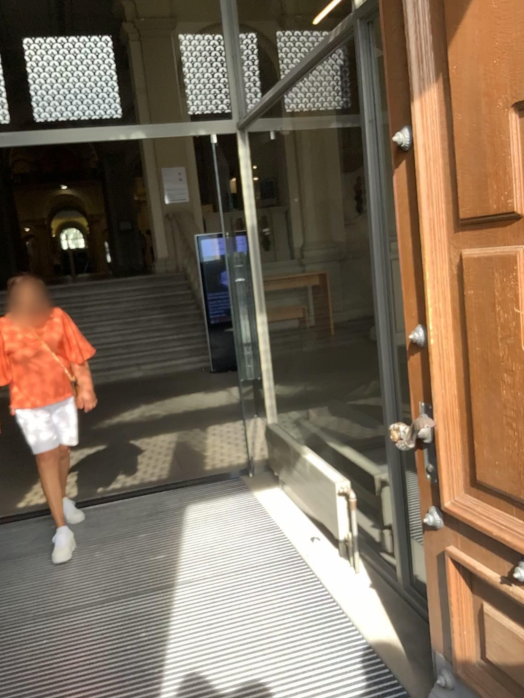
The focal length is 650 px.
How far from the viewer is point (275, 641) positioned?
8.27ft

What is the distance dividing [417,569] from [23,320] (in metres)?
2.37

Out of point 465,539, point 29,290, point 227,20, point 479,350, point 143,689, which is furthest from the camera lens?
point 227,20

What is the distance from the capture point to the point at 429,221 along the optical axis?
162cm

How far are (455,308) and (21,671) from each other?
2.15 metres

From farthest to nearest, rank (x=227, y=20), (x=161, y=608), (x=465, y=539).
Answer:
(x=227, y=20) → (x=161, y=608) → (x=465, y=539)

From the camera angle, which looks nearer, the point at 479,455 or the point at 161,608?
the point at 479,455

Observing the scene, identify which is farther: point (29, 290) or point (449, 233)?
point (29, 290)

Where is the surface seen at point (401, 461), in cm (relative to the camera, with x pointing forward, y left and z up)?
(270, -58, -47)

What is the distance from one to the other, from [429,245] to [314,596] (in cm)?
178

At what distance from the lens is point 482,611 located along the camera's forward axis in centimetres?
167

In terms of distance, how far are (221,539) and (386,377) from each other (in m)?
1.60

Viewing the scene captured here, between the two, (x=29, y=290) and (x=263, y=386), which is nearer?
(x=29, y=290)

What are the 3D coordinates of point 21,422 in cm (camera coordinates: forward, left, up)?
(353, 132, -40)

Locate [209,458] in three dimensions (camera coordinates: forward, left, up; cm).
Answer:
(479, 39, -81)

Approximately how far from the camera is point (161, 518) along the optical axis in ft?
12.6

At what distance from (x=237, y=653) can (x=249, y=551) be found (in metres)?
0.84

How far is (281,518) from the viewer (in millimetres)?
3605

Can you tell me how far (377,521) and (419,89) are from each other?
90.9 inches

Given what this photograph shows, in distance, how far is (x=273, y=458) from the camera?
184 inches

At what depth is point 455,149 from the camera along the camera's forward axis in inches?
58.6

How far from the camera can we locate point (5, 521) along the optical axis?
160 inches

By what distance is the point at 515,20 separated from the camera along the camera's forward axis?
1264mm
